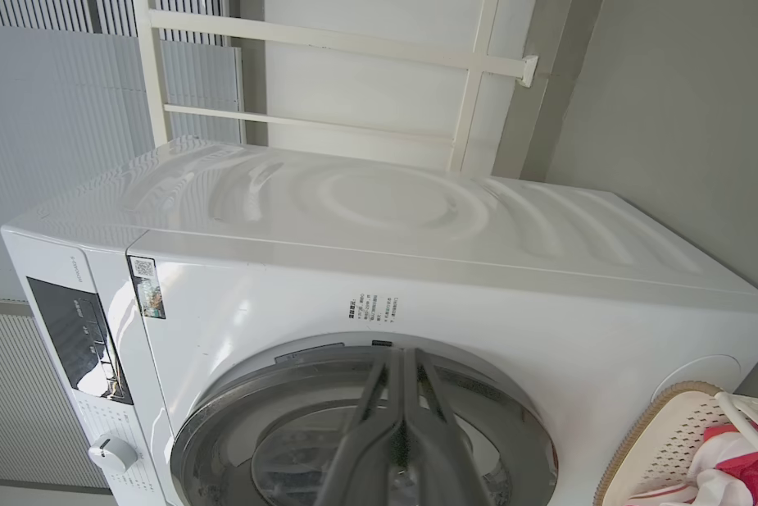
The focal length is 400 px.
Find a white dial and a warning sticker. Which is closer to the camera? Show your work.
White dial: at (112, 453), depth ≈ 53.4 cm
Warning sticker: at (141, 265), depth ≈ 39.2 cm
Depths: 39.2 < 53.4
Closer to the camera: warning sticker
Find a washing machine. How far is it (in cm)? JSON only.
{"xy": [236, 267], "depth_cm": 39.0}
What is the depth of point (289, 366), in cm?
39.9
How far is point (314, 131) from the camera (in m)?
1.212
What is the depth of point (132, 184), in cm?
51.5
